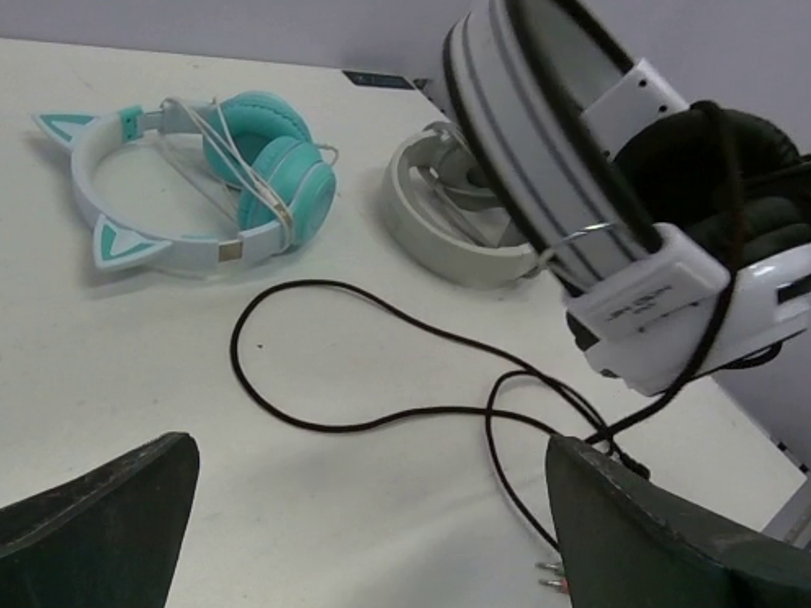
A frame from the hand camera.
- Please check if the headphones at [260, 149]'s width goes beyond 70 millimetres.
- Yes
